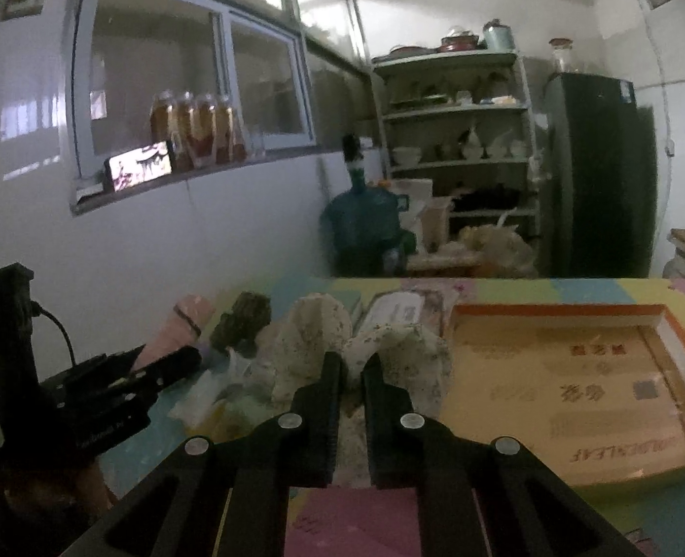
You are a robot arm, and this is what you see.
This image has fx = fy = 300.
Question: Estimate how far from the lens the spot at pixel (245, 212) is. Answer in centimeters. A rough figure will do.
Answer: 71 centimeters

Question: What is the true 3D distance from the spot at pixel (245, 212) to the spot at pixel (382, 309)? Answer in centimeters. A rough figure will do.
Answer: 52 centimeters

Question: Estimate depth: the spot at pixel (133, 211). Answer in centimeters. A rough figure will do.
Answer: 43 centimeters

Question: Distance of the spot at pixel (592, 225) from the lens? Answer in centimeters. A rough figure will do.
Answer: 135 centimeters

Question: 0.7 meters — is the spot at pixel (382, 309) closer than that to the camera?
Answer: yes

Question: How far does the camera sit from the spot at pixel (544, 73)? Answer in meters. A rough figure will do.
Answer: 1.41 meters

